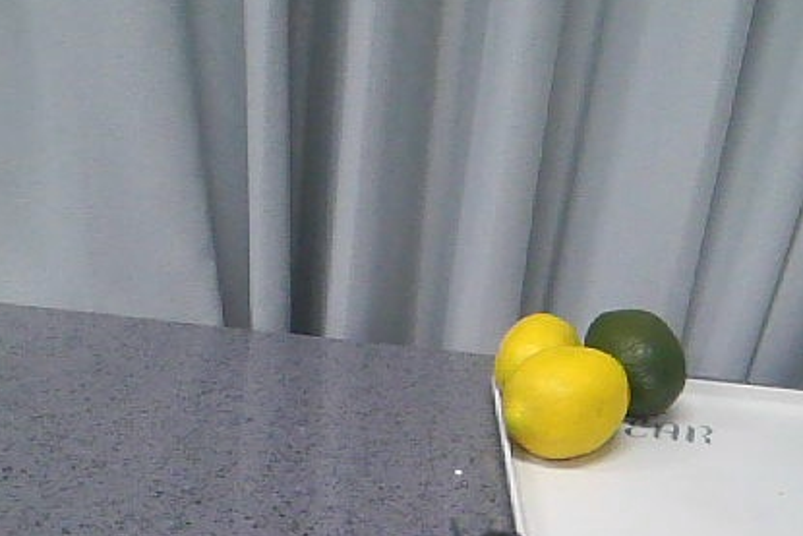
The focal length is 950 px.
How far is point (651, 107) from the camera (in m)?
0.667
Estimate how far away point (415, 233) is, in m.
0.745
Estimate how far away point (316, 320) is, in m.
0.747
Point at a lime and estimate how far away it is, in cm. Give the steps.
Position in the image: (639, 337)
Opposite edges: (613, 311), (671, 405)
Span in pixels = √((671 - 613)² + (405 - 311)²) = 110 px
Real span ≈ 7.2 cm
Depth = focal length · real span / span in pixels = 950 · 7.2 / 110 = 62.2 cm
